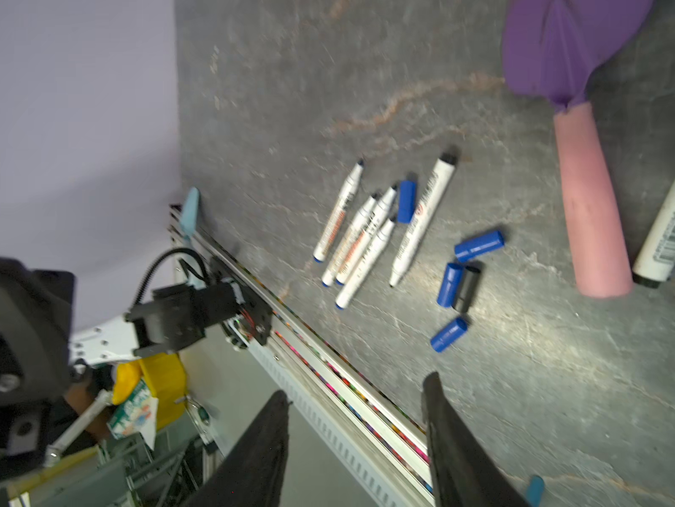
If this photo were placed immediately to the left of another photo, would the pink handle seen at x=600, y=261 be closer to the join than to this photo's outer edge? Yes.
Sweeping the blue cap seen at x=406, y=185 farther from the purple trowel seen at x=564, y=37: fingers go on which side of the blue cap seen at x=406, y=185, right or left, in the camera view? Right.
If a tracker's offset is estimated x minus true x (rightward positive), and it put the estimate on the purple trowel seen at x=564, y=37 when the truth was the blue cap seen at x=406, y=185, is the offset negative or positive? Positive.
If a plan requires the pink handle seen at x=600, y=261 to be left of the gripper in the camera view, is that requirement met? No.
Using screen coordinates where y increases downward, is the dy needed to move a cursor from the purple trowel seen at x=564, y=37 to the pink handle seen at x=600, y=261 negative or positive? Positive.
